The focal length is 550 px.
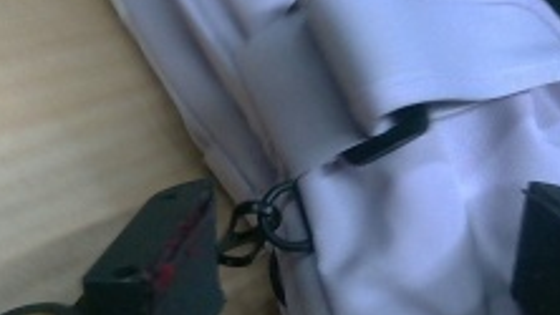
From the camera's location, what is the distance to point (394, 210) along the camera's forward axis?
10.6 centimetres

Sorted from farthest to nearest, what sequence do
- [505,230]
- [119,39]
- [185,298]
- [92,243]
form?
1. [119,39]
2. [92,243]
3. [505,230]
4. [185,298]

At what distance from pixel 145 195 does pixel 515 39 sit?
0.09 metres

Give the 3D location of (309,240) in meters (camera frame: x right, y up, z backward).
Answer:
(0.006, -0.016, -0.106)

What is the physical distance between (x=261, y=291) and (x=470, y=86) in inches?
2.56

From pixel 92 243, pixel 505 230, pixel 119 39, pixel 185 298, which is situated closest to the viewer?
pixel 185 298

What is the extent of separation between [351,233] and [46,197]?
67 mm

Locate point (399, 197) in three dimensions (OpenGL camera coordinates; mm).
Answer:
(24, -8, -106)

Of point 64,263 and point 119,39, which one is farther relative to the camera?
point 119,39

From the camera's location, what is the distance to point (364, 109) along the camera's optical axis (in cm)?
9.4

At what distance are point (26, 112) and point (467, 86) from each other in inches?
3.82

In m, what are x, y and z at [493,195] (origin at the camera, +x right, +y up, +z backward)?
(0.040, -0.007, -0.101)

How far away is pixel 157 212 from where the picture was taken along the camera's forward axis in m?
0.09

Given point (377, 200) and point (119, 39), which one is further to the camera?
point (119, 39)

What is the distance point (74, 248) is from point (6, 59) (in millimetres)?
50

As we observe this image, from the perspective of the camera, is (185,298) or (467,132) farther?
(467,132)

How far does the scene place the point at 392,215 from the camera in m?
0.10

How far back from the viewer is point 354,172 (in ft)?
0.35

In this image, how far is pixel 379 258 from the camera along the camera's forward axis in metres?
0.10

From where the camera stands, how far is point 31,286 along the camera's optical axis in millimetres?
111

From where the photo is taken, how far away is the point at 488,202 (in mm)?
100

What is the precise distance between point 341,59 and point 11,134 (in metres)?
0.08

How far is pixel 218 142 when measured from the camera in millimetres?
133
